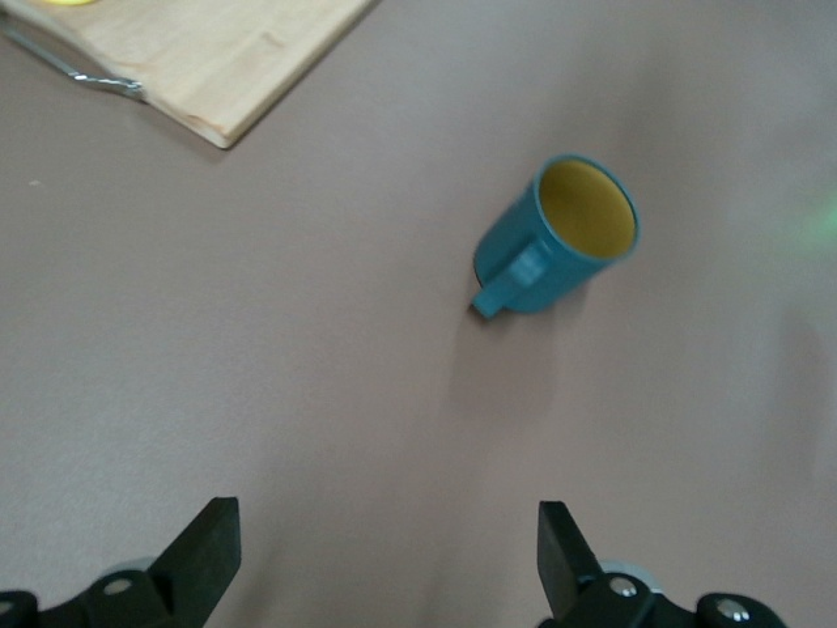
<question>To set a sponge in the opposite half of the image from the cup, should the robot put it in the right or left half?
A: left
B: right</question>
<answer>A</answer>
<question>Which side edge, left or right, could the cup reach only after the longer sideways trip?
A: right
B: left</question>
<answer>B</answer>
